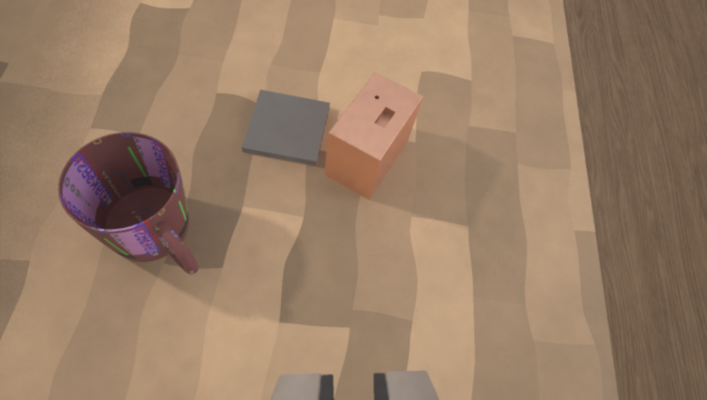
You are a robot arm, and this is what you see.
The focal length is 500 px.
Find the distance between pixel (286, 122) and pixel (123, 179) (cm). Approx. 15.8 centimetres.
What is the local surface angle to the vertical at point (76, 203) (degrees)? Approx. 4 deg.
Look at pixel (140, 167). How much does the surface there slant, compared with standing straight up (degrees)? Approx. 6 deg.
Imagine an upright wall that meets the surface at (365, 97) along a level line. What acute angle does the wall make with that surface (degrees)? Approx. 90 deg.
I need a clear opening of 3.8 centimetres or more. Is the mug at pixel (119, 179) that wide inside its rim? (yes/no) Yes.
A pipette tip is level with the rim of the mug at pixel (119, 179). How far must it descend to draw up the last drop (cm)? Approx. 7.5 centimetres.
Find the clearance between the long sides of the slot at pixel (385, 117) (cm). Approx. 1.0 centimetres.
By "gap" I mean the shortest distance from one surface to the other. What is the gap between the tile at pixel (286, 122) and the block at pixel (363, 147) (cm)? Approx. 1.2 centimetres.
